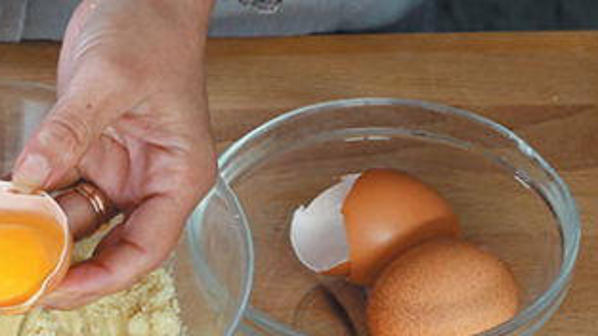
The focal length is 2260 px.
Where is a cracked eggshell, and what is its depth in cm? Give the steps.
Pixel: (367, 222)
Endpoints: (291, 243), (448, 203)
Span in pixels = sqrt((448 - 291)**2 + (243 - 203)**2) = 162 px
Real span ~ 6.5 cm
Distance from the camera = focal length * real span / span in pixels = 2260 * 6.5 / 162 = 90.7 cm
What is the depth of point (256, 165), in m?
0.939
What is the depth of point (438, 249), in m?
0.880
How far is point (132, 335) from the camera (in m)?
0.863
